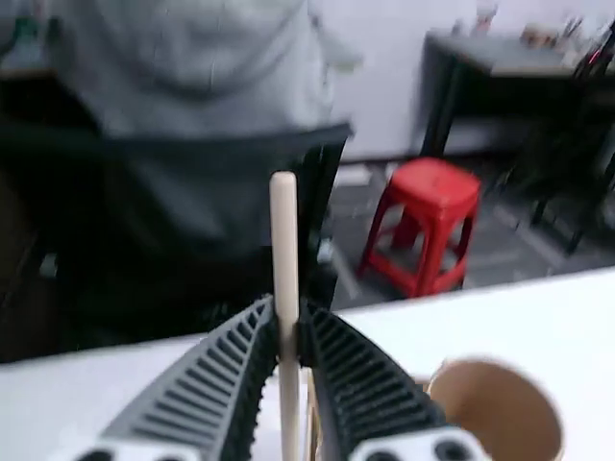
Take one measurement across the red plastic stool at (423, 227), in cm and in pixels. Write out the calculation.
Actual size ~ 35.0 cm
Opposite edges: (376, 213), (469, 242)
Size in the image = sqrt((469 - 376)**2 + (242 - 213)**2) = 97 px
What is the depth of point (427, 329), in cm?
47.7
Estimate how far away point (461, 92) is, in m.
2.151
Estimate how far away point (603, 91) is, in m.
1.766
